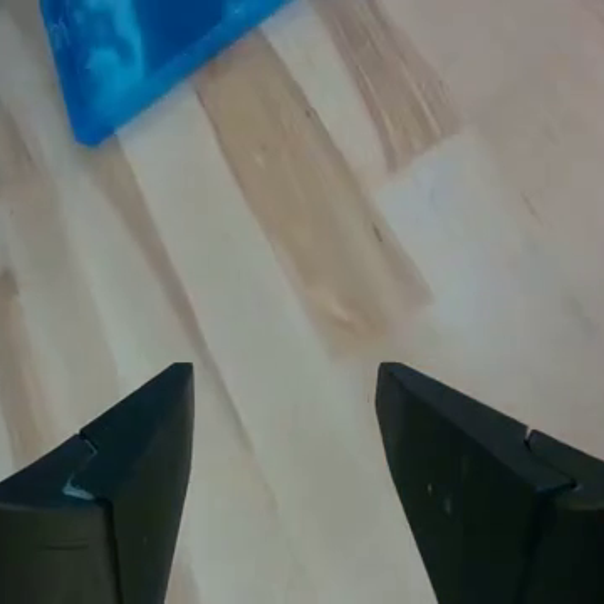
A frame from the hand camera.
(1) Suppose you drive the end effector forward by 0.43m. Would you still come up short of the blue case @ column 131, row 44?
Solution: No.
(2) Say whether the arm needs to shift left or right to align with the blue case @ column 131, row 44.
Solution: Left.
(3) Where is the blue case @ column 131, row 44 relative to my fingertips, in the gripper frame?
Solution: Left: 0.069m, up: 0.082m and forward: 0.210m.
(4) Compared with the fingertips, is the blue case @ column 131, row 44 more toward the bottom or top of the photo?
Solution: Top.
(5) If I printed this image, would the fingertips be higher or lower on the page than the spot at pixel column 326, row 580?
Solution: Higher.
